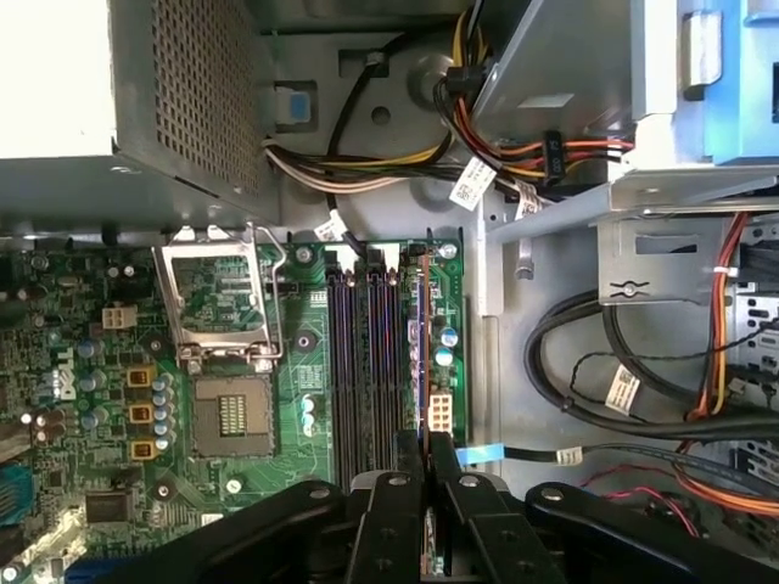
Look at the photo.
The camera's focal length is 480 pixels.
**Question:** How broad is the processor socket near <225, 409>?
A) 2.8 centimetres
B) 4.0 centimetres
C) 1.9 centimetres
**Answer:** B)

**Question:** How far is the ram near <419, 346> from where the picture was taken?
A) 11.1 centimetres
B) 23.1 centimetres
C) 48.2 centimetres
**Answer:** B)

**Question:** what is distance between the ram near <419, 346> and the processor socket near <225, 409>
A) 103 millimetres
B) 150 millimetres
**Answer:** A)

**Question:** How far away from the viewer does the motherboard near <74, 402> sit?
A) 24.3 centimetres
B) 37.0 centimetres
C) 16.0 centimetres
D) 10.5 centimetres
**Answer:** A)

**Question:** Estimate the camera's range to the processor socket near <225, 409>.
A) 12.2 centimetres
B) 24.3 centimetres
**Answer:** B)

